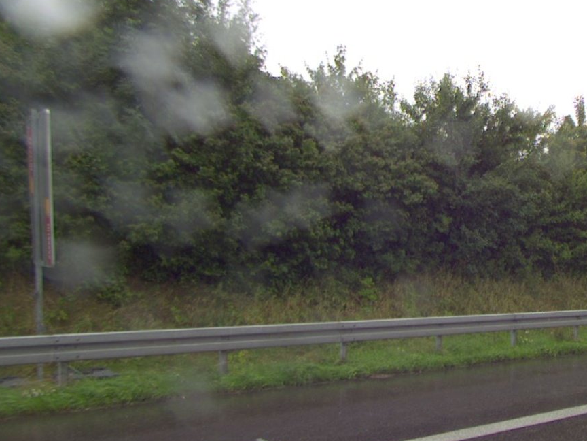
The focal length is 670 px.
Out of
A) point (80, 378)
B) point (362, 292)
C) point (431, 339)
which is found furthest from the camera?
point (362, 292)

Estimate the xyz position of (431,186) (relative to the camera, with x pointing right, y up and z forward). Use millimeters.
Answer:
(3276, 803, 15831)

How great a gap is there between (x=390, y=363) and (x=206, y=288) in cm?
495

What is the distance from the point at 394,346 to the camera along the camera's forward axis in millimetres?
13515

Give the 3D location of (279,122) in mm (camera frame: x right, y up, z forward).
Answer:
(-250, 2010, 14973)

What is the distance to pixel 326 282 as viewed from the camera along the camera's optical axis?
1532cm

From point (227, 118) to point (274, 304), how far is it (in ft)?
12.1

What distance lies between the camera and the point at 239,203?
13626 mm

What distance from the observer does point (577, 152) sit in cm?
2163

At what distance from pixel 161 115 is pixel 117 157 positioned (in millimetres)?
1080

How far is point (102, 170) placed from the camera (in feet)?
41.9

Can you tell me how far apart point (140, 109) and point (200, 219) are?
219cm

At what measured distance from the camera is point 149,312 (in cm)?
1289

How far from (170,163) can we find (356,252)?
5.59 meters

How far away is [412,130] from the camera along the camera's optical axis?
17664 millimetres

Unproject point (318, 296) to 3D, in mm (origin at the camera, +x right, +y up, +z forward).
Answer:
(579, -1592, 14812)

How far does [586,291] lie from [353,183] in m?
9.44

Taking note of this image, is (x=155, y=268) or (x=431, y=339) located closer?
(x=431, y=339)

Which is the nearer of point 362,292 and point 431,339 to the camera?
point 431,339

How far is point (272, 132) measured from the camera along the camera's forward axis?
14396 mm

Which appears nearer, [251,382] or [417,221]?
[251,382]

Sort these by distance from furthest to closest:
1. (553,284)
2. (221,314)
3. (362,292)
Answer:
(553,284), (362,292), (221,314)

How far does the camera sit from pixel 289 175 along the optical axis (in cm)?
1420
